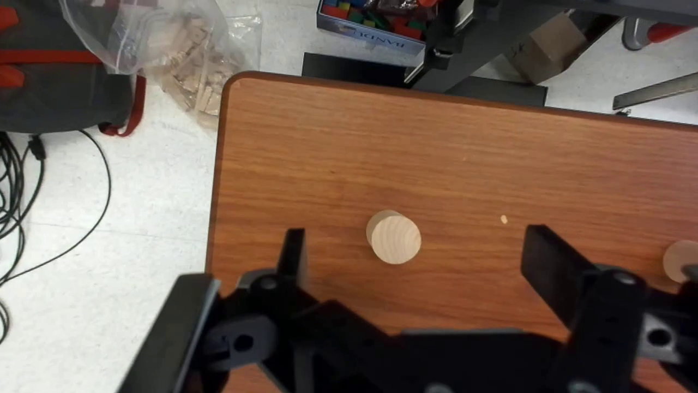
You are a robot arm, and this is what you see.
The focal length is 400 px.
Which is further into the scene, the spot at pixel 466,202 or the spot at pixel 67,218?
the spot at pixel 67,218

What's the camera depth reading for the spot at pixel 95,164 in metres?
1.026 metres

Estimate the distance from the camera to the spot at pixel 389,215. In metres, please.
0.248 metres

